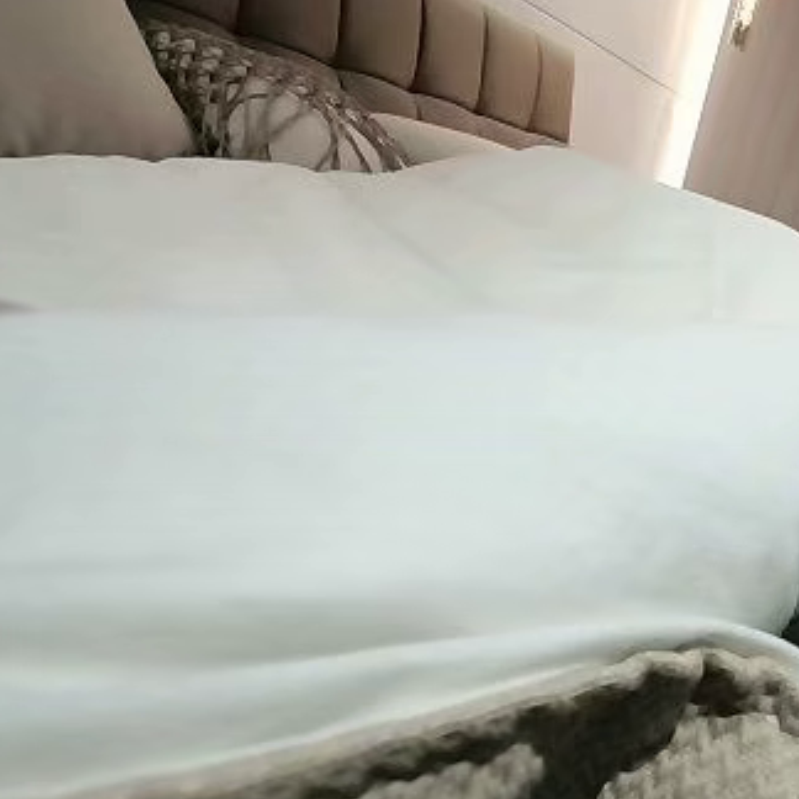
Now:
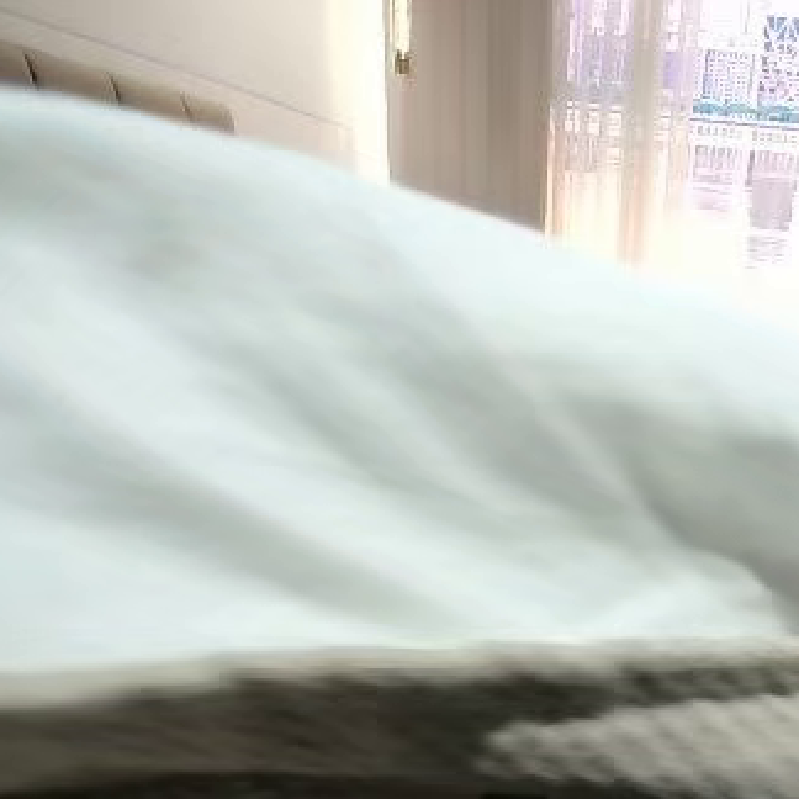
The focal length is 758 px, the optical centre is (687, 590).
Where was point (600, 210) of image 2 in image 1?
out of view
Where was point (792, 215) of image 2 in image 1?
out of view
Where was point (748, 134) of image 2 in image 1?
out of view
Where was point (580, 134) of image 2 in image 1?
out of view
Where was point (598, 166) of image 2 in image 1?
out of view
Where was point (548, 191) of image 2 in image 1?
out of view
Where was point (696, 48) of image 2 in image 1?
out of view
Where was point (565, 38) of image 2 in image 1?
out of view
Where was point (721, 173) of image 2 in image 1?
out of view
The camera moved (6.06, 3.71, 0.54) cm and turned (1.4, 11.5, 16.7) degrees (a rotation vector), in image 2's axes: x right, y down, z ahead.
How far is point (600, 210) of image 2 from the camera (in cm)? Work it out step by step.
Match in image 1: out of view, so can't triangulate
Estimated depth ≈ 262.4 cm
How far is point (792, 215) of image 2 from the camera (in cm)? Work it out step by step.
Match in image 1: out of view, so can't triangulate
Estimated depth ≈ 253.8 cm
